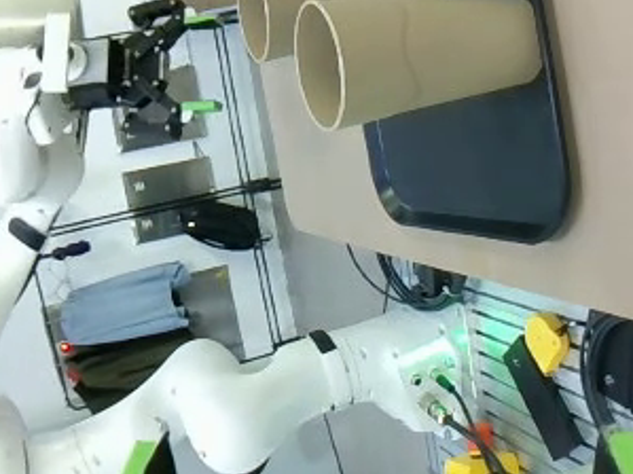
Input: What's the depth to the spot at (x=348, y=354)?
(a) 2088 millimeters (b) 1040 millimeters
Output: (b)
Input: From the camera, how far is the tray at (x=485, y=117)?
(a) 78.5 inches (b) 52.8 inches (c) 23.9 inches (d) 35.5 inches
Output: (c)
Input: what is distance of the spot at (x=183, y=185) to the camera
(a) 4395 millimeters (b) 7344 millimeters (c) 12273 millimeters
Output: (a)
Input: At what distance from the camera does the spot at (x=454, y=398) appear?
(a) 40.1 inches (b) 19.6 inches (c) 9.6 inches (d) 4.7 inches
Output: (a)
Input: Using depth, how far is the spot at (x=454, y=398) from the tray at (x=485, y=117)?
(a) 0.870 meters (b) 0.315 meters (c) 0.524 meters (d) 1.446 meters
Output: (c)
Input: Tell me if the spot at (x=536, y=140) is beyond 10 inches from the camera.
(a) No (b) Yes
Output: (b)
